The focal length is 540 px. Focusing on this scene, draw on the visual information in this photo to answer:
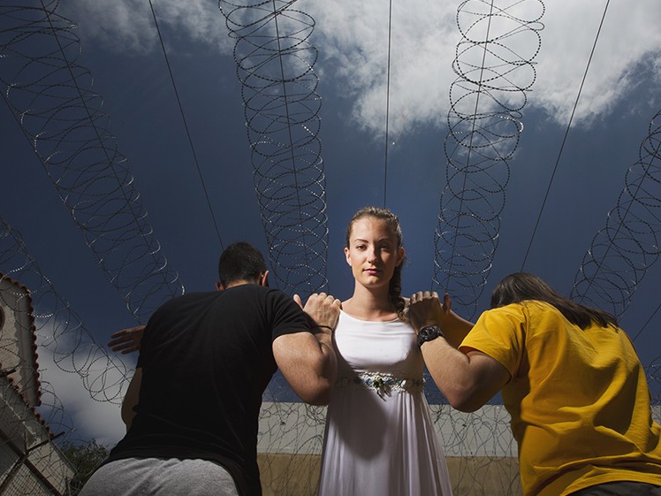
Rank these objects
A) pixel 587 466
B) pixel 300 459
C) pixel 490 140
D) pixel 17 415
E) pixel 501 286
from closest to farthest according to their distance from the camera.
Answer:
1. pixel 587 466
2. pixel 501 286
3. pixel 490 140
4. pixel 300 459
5. pixel 17 415

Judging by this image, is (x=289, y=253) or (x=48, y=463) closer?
(x=289, y=253)

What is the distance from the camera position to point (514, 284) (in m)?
2.10

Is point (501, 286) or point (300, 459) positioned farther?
point (300, 459)

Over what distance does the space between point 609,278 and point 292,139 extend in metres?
2.77

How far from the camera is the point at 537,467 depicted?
141cm

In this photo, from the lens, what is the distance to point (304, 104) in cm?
401

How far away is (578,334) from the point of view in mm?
1635

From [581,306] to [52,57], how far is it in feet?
10.3

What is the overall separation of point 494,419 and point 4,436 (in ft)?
18.0

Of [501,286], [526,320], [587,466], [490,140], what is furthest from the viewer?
[490,140]

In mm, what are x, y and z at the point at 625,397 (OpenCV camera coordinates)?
(823, 417, 1461)

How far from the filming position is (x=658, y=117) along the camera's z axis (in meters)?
3.52

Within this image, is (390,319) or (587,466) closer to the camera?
(587,466)

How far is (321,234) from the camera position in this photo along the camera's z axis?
13.4ft

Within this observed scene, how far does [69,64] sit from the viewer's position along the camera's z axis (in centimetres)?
327

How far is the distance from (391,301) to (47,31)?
2540 millimetres

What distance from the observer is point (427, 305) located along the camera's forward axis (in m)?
2.16

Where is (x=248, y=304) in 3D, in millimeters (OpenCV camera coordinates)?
(-258, 181, 1743)

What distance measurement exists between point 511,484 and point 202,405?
13.3 ft

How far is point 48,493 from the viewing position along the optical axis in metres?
6.73

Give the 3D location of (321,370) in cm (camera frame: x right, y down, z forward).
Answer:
(-2, 35, 155)

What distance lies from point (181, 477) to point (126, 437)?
28 cm
